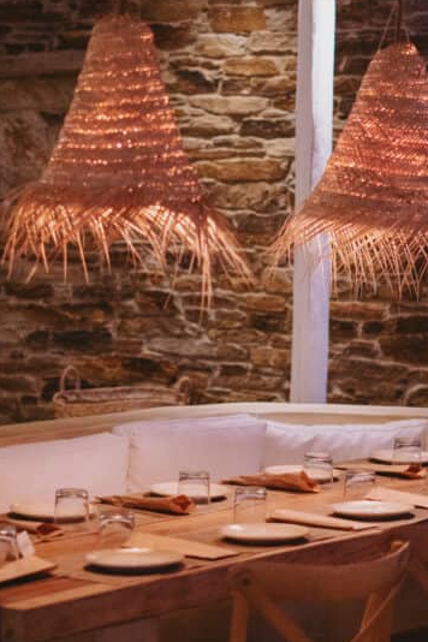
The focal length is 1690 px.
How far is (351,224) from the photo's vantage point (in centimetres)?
484

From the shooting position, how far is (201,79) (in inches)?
352

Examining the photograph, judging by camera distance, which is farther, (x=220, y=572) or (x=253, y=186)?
(x=253, y=186)

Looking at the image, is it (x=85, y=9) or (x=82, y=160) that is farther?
(x=85, y=9)

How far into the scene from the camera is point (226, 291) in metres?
9.03

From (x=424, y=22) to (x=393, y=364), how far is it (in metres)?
1.72

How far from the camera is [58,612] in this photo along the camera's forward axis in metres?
3.51

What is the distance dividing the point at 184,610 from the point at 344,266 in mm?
1412

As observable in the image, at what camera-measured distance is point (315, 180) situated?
715 centimetres

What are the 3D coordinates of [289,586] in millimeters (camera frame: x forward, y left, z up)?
(3528, -156, -551)

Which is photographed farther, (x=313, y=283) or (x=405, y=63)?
(x=313, y=283)

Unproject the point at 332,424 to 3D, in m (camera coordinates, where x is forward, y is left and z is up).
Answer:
(6.73, -0.47, -0.41)

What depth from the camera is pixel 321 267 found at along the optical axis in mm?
7159

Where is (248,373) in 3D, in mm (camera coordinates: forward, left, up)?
(9001, -182, -278)

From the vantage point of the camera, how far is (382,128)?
194 inches

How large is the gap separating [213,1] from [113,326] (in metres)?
1.85

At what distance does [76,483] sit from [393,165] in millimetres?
1716

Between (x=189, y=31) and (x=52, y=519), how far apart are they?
16.3 ft

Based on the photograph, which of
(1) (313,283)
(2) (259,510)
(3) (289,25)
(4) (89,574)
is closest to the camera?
(4) (89,574)

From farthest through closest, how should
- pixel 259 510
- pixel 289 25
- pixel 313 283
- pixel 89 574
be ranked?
pixel 289 25 > pixel 313 283 > pixel 259 510 > pixel 89 574

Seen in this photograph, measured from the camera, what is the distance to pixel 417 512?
15.5ft

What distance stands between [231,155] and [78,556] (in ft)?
16.7

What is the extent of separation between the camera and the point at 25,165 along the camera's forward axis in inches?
383
